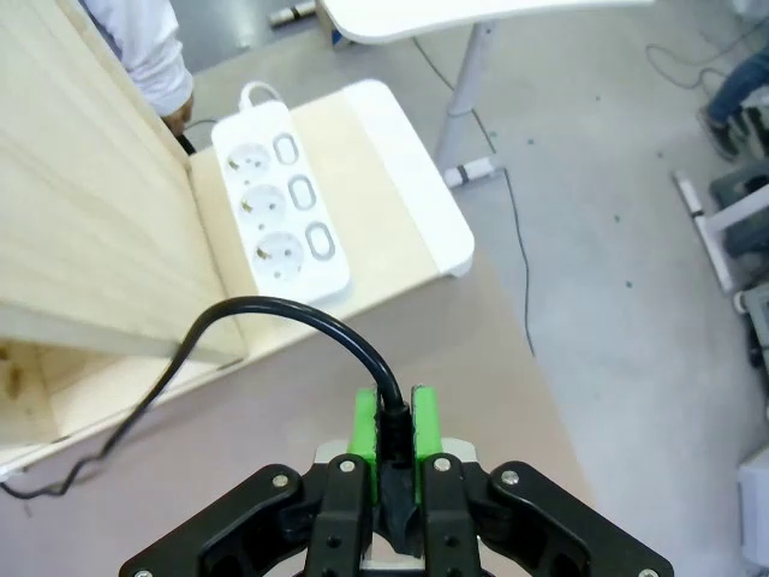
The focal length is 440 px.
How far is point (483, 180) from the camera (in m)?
1.43
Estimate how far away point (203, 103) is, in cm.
148.1
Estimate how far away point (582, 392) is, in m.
1.30
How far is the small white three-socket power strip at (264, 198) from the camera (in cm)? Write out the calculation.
True size ≈ 7.0 cm
Endpoints: (231, 210), (317, 181)
Size in pixels = √((317 − 231)² + (210 − 181)²) = 91 px
Distance = focal length × true size ÷ size in pixels = 440 × 7.0 ÷ 91 = 33.8 cm
